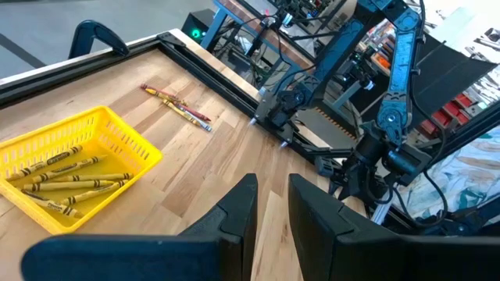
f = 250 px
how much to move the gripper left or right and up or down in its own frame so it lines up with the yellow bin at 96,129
Left 23.3 cm, down 4.9 cm.
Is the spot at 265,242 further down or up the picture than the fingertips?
Down.
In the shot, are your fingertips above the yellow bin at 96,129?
No.
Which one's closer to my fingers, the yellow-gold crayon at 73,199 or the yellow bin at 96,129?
The yellow-gold crayon.
